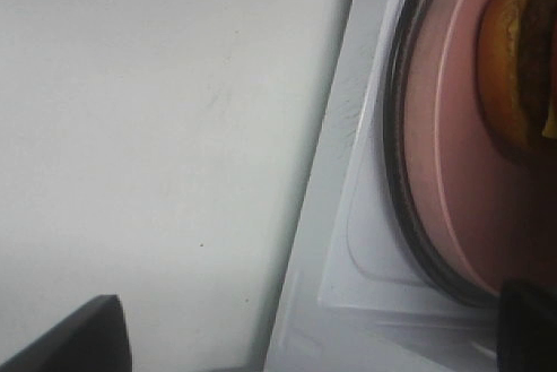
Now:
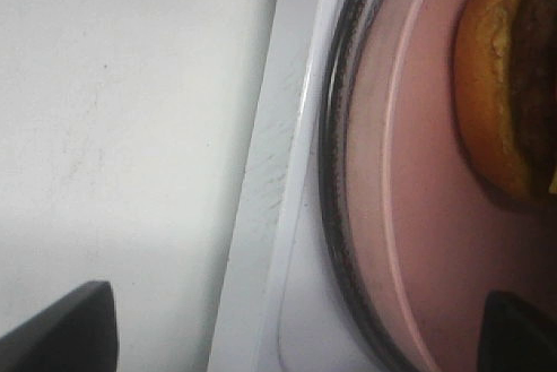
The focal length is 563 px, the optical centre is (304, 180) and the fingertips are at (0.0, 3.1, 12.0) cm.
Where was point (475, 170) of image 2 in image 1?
[488, 125]
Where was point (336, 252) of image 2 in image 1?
[391, 173]
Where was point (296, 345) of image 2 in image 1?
[360, 236]
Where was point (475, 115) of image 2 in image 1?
[492, 81]
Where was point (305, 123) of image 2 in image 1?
[375, 77]
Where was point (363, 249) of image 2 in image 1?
[415, 162]
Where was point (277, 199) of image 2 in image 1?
[352, 129]
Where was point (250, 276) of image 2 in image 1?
[330, 182]
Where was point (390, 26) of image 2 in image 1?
[442, 11]
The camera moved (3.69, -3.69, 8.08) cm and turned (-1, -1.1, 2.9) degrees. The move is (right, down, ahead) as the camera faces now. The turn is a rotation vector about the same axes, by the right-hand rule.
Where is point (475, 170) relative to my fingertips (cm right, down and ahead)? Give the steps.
Match in image 1: (488, 125)
Lens distortion: small
With the camera's turn undone = (488, 125) rotated by (1, 1.1, -2.9) degrees = (497, 105)
Disparity in y = 105 - 170 = -65 px
Pixels from centre = 105 - 180 = -75 px
Depth = (focal length * move down - pixels from centre * move ahead) / disparity = (563 * (-3.69) - (-75) * 8.08) / (-65) = (-2077.47 - (-606)) / (-65) = -1471.47 / (-65) = 22.6 cm
Right of the camera = (x - centre x) * depth / focal length = (475 - 304) * 22.6 / 563 = 6.9 cm
Down from the camera = (y - centre y) * depth / focal length = (170 - 180) * 22.6 / 563 = -0.4 cm
From the fingertips = (right, down, depth) - fingertips = (6.9, -0.4, 22.6) - (0.0, 3.1, 12.0) = (6.9, -3.5, 10.6) cm
Is that point where the fingertips would close? no
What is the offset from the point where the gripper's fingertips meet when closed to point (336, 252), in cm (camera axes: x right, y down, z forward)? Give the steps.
Match in image 1: (391, 173)
Lens distortion: small
With the camera's turn undone = (391, 173) rotated by (1, 1.1, -2.9) degrees = (401, 158)
Disparity in y = 158 - 252 = -94 px
Pixels from centre = 158 - 180 = -22 px
Depth = (focal length * move down - pixels from centre * move ahead) / disparity = (563 * (-3.69) - (-22) * 8.08) / (-94) = (-2077.47 - (-177.76)) / (-94) = -1899.71 / (-94) = 20.2 cm
Right of the camera = (x - centre x) * depth / focal length = (336 - 304) * 20.2 / 563 = 1.1 cm
Down from the camera = (y - centre y) * depth / focal length = (252 - 180) * 20.2 / 563 = 2.6 cm
From the fingertips = (right, down, depth) - fingertips = (1.1, 2.6, 20.2) - (0.0, 3.1, 12.0) = (1.1, -0.5, 8.2) cm
Is that point where the fingertips would close? no
